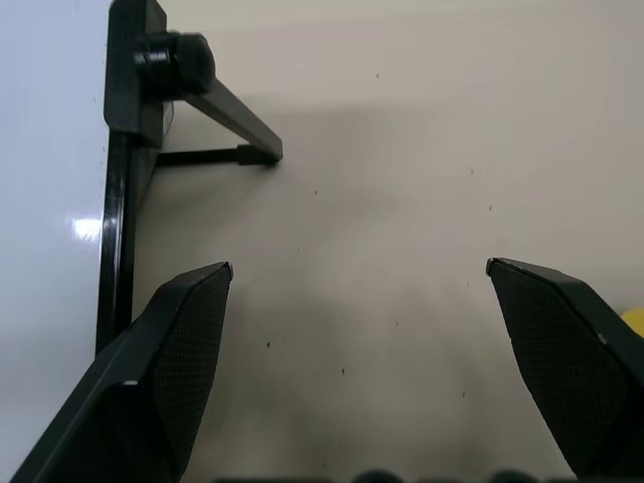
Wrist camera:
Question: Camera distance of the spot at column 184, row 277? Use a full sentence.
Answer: Looking through the camera, the spot at column 184, row 277 is about 86 mm away.

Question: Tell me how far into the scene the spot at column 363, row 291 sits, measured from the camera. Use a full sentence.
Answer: From where the picture was taken, the spot at column 363, row 291 is about 122 mm away.

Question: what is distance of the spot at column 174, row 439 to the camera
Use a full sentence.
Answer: Seen from the camera, the spot at column 174, row 439 lies at a depth of 66 mm.

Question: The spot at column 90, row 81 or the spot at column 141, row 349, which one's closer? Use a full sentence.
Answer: Measured from the camera, the closer of the spot at column 141, row 349 and the spot at column 90, row 81 is the spot at column 141, row 349.

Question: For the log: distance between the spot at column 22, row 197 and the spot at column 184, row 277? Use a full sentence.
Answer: From the spot at column 22, row 197 to the spot at column 184, row 277 it is 44 mm.

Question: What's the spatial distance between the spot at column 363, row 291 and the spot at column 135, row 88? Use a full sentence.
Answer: The spot at column 363, row 291 and the spot at column 135, row 88 sit about 81 mm from each other.

